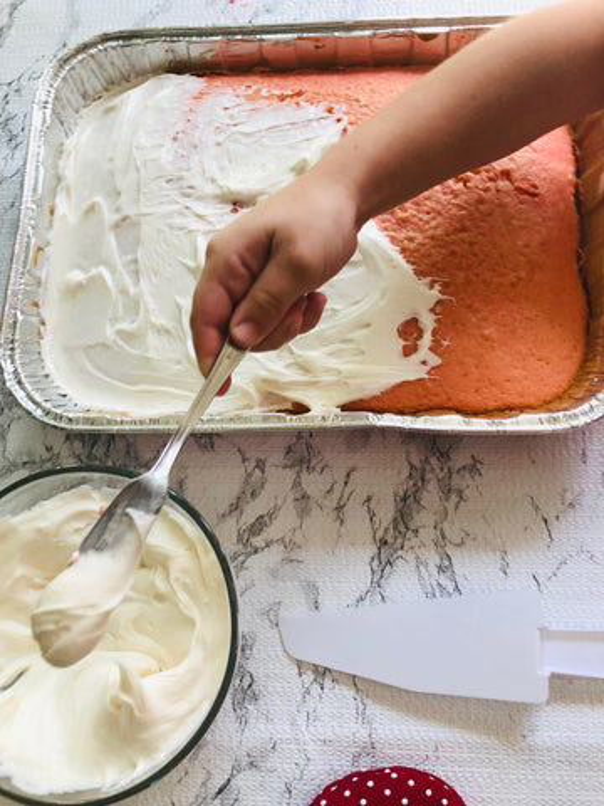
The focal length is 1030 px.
From this vantage point, how far off is the metal spoon in bowl, in cm? No need to be exact.
Answer:
~45 centimetres
What's the camera's distance to the spot at pixel (x=140, y=600), in cm? No need to be exact.
Answer:
~50 centimetres
Does the pink strawberry cake sit beyond the 30 centimetres mark from the camera?
Answer:
yes
How far away from the viewer does the spot at pixel (x=359, y=91) sit, in cm? No need to be exact.
Answer:
~57 centimetres
